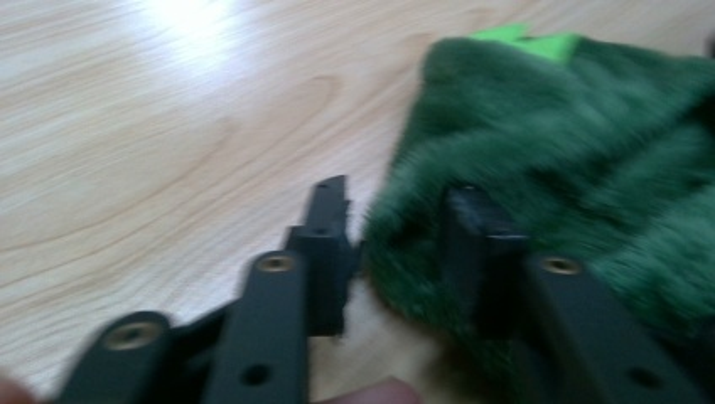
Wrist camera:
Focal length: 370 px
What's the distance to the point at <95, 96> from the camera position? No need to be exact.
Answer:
The estimated depth of the point at <95, 96> from the camera is 13 cm.
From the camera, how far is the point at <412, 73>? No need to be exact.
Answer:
From the lens, the point at <412, 73> is about 15 cm away.
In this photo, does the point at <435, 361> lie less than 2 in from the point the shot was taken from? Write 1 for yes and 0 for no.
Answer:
0
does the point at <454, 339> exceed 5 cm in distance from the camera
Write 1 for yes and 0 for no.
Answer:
1
